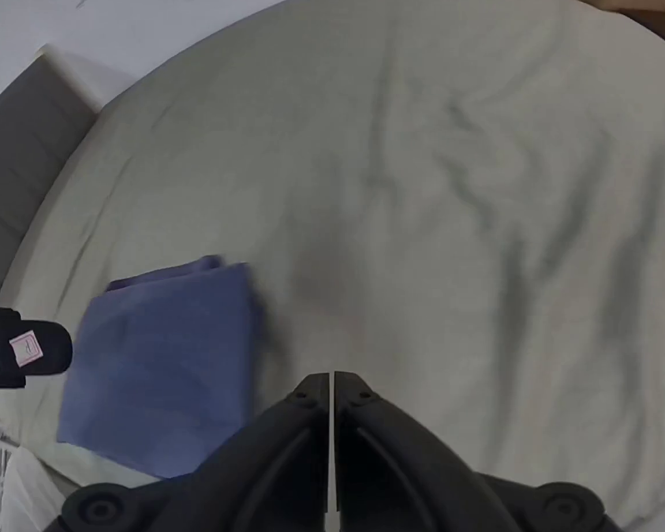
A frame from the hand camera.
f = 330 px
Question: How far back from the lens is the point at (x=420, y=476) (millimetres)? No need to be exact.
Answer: 56 mm

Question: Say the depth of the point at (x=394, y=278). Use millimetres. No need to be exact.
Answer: 234 mm

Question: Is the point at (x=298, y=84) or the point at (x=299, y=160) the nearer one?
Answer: the point at (x=299, y=160)

